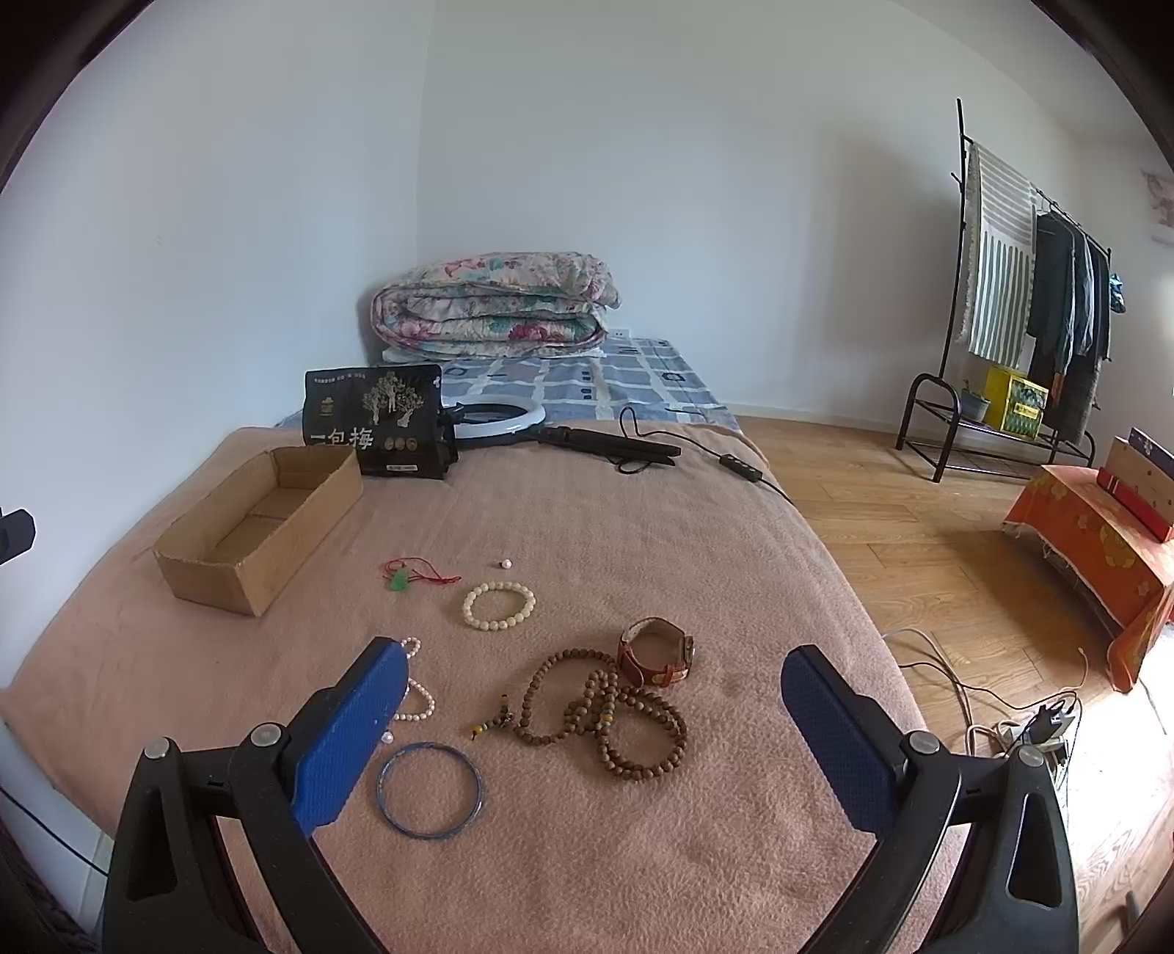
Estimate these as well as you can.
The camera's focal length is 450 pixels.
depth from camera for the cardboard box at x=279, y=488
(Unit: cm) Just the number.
53
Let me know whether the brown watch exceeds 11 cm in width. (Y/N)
N
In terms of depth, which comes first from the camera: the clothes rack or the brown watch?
brown watch
